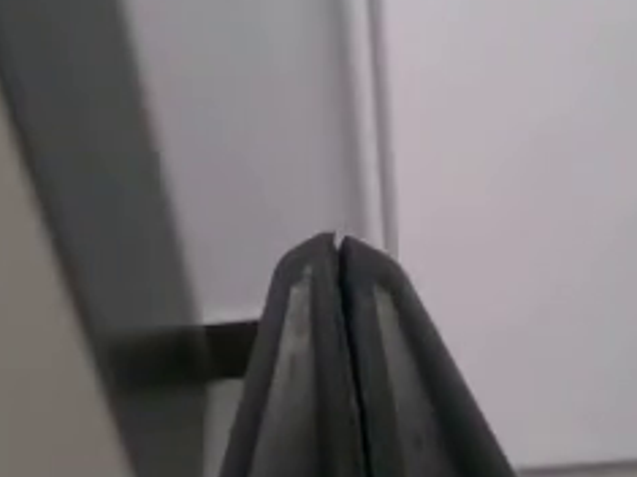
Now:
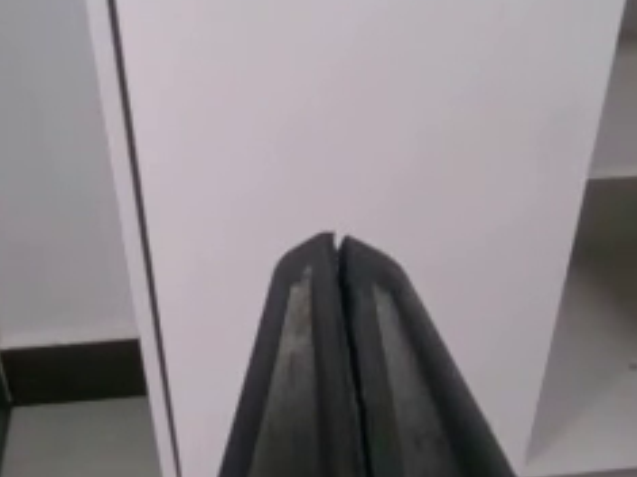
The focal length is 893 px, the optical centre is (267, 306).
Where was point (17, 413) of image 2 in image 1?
[213, 386]
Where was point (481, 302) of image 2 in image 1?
out of view
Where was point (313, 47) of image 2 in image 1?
[568, 8]
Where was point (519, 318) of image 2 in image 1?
out of view
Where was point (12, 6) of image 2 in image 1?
out of view
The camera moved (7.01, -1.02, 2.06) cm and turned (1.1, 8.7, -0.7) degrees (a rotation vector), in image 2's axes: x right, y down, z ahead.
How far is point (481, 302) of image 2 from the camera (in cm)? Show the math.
In image 1: out of view, so can't triangulate
Depth by eye ≈ 64.6 cm
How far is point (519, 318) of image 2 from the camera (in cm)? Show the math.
In image 1: out of view, so can't triangulate
Depth by eye ≈ 65.6 cm
